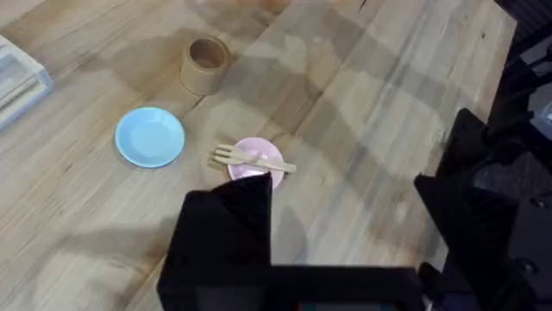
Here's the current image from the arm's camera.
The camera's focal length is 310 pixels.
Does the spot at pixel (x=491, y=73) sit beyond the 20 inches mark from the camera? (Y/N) Y
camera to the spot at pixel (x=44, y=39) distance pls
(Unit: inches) 15.3 inches
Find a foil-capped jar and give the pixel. not in the image
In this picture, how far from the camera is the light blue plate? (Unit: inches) 15.5 inches
